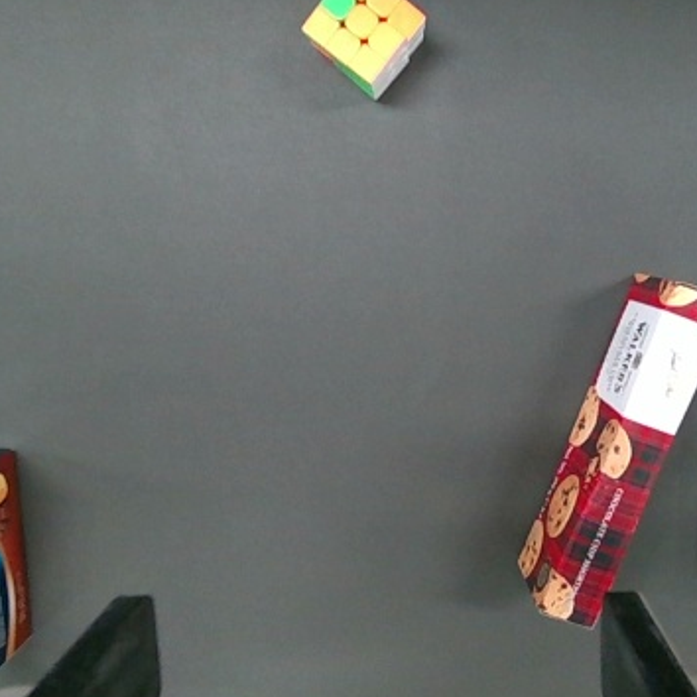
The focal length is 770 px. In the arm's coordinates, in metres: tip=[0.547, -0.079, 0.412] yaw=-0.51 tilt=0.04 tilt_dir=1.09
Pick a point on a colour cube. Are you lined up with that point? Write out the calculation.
Colour cube: pixel (363, 26)
Where the gripper would land: (410, 355)
Gap right in the image ≈ -0.025 m
Gap up in the image ≈ 0.216 m
Image right, in the arm's axes = (cos(yaw), sin(yaw)) = (cos(-0.51), sin(-0.51)) = (0.873, -0.488)
Image up, in the arm's axes = (-sin(yaw), cos(yaw)) = (0.488, 0.873)
Move = gap right × image right + gap up × image up = -0.025 × (0.873, -0.488) + 0.216 × (0.488, 0.873) = (0.084, 0.201) m
Target = tip + move = (0.547, -0.079) + (0.084, 0.201) = (0.631, 0.122) m
Distance to move = √(0.084² + 0.201²) = 0.218 m
Lined up (within 0.02 m)? 0.218 ≥ 0.02, so no
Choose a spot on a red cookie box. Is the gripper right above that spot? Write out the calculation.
Red cookie box: pixel (625, 445)
Where the gripper would land: (410, 355)
Gap right in the image ≈ 0.136 m
Gap up in the image ≈ -0.049 m
Image right, in the arm's axes = (cos(yaw), sin(yaw)) = (cos(-0.51), sin(-0.51)) = (0.873, -0.488)
Image up, in the arm's axes = (-sin(yaw), cos(yaw)) = (0.488, 0.873)
Move = gap right × image right + gap up × image up = 0.136 × (0.873, -0.488) + (-0.049) × (0.488, 0.873) = (0.095, -0.109) m
Target = tip + move = (0.547, -0.079) + (0.095, -0.109) = (0.642, -0.188) m
Distance to move = √(0.095² + (-0.109)²) = 0.145 m
Lined up (within 0.02 m)? 0.145 ≥ 0.02, so no
